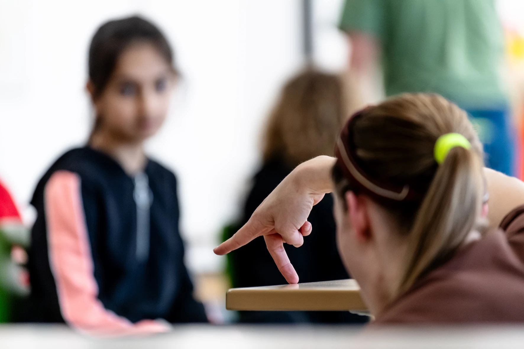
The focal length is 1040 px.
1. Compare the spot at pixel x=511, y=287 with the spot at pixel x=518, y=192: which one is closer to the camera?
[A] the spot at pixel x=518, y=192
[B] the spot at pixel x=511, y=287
B
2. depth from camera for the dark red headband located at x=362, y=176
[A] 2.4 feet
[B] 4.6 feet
B
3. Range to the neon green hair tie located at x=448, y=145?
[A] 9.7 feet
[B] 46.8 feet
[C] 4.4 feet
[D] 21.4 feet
C
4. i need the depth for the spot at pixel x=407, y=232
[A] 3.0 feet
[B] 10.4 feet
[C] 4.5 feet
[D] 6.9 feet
C
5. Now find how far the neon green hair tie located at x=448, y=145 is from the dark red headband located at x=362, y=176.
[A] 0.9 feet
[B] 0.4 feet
B
